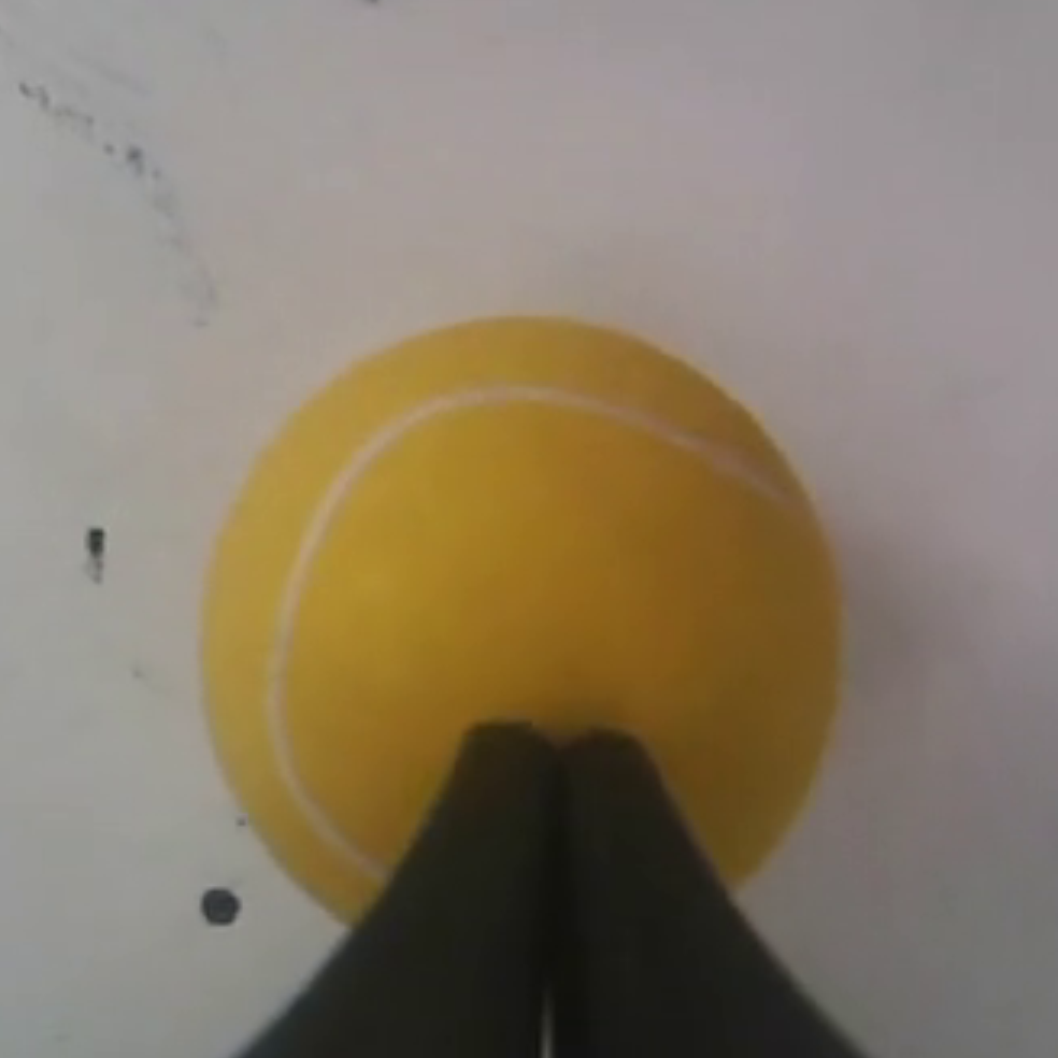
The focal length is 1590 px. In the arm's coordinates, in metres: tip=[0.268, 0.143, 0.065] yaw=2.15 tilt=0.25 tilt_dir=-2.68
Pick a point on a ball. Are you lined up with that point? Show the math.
Ball: at (511, 569)
Where the gripper would land: (523, 663)
Offset right in the image ≈ -0.004 m
Offset up in the image ≈ 0.020 m
Image right, in the arm's axes = (cos(yaw), sin(yaw)) = (cos(2.15), sin(2.15)) = (-0.547, 0.837)
Image up, in the arm's axes = (-sin(yaw), cos(yaw)) = (-0.837, -0.547)
Move = offset right × image right + offset up × image up = -0.004 × (-0.547, 0.837) + 0.020 × (-0.837, -0.547) = (-0.015, -0.014) m
New position = tip + move = (0.268, 0.143) + (-0.015, -0.014) = (0.253, 0.129) m
Distance to move = √((-0.015)² + (-0.014)²) = 0.021 m
Lined up (within 0.02 m)? 0.021 ≥ 0.02, so no
